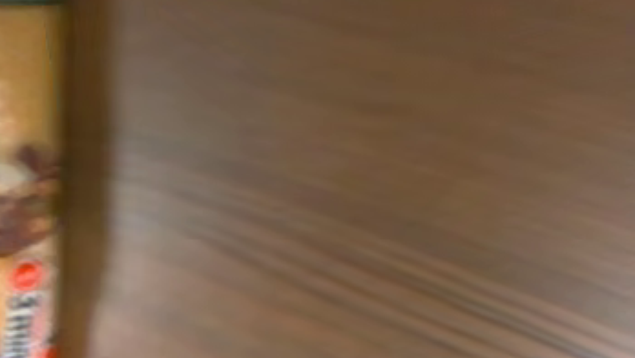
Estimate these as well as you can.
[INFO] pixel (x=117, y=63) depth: 10.6 inches.
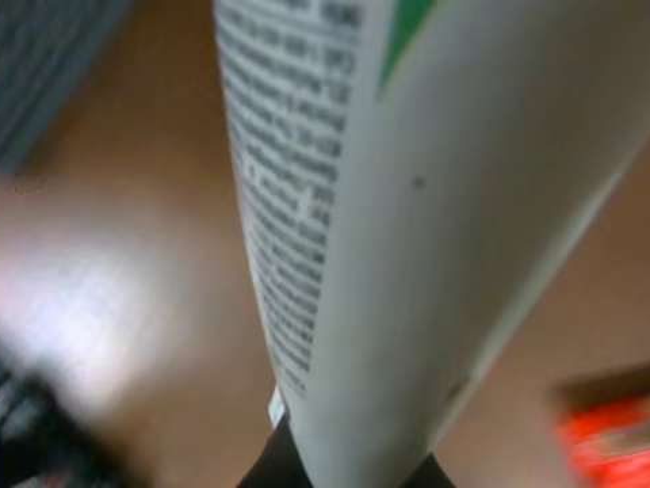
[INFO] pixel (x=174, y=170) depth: 19.7 inches.
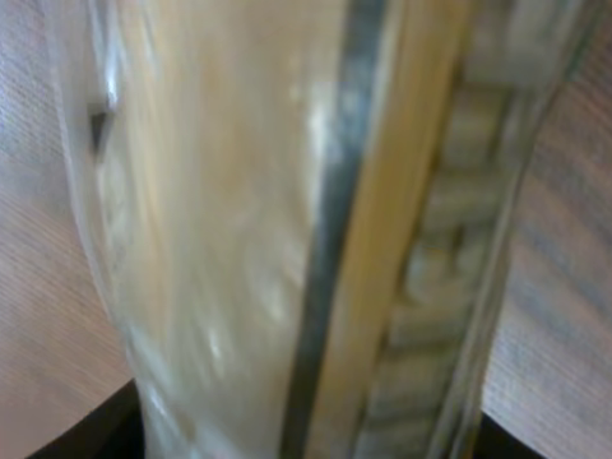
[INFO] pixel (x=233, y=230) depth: 2.4 inches.
